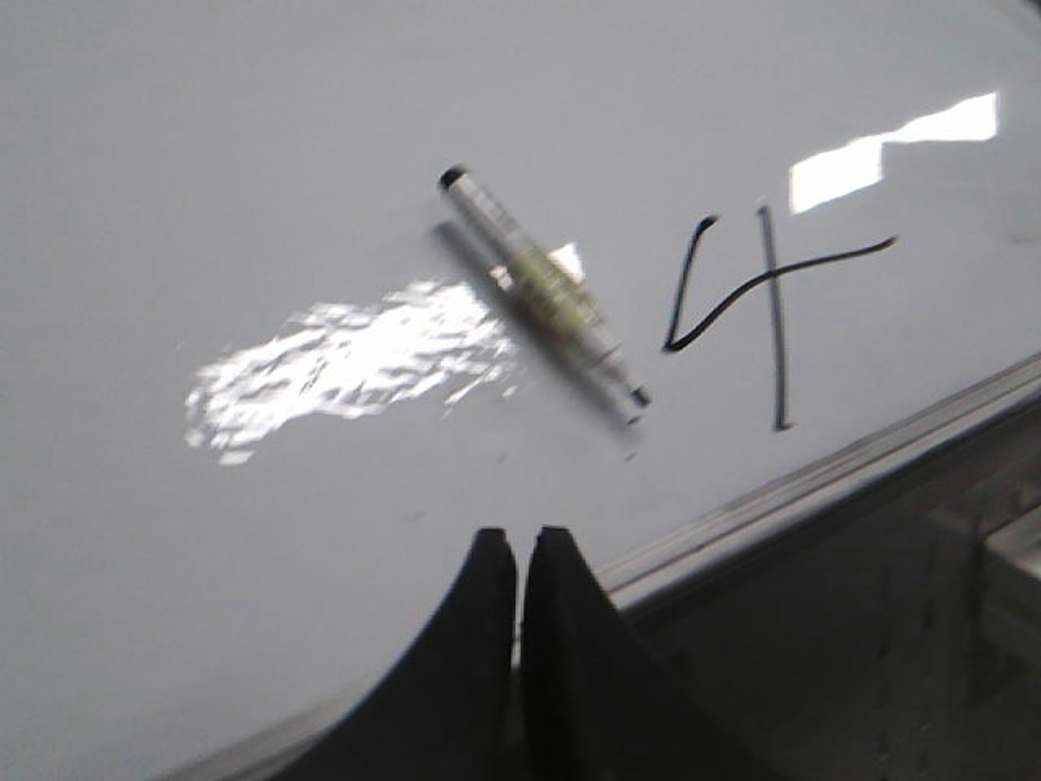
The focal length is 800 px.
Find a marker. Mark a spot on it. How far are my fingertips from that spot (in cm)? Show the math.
Where the fingertips would meet: pixel (518, 586), depth ≈ 11.6 cm
Marker: pixel (561, 305), depth ≈ 31.7 cm
Ahead = object depth - fingertip depth = 31.7 - 11.6 = 20.1 cm
Right of the fingertips ≈ 1.6 cm
Down from the fingertips ≈ -5.4 cm
Total distance = √(ahead² + right² + down²) = √(20.1² + 1.6² + (-5.4)²) = 20.9 cm
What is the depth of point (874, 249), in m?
0.403
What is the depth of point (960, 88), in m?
0.478
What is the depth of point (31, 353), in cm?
28.1
